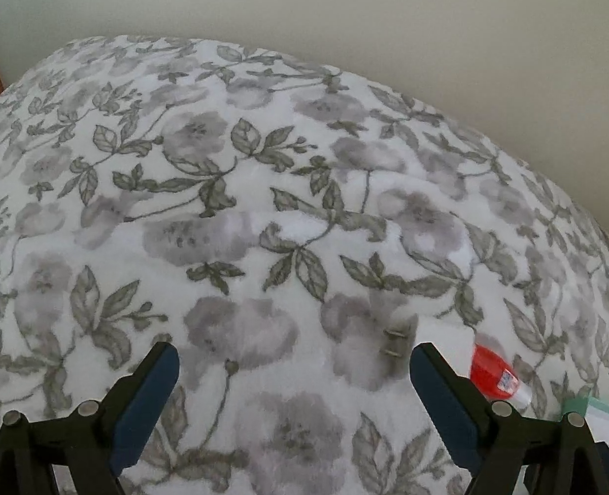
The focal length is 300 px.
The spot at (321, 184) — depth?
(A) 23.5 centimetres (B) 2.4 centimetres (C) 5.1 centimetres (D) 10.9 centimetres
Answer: (A)
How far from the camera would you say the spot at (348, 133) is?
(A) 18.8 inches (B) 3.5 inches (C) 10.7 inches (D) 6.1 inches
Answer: (C)
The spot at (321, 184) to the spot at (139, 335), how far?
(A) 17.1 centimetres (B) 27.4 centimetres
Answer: (A)
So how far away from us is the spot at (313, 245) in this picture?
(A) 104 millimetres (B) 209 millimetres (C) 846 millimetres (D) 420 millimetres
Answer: (B)
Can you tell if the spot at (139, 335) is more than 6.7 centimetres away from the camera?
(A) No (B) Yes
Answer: (B)
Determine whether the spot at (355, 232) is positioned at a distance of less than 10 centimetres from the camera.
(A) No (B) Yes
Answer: (A)
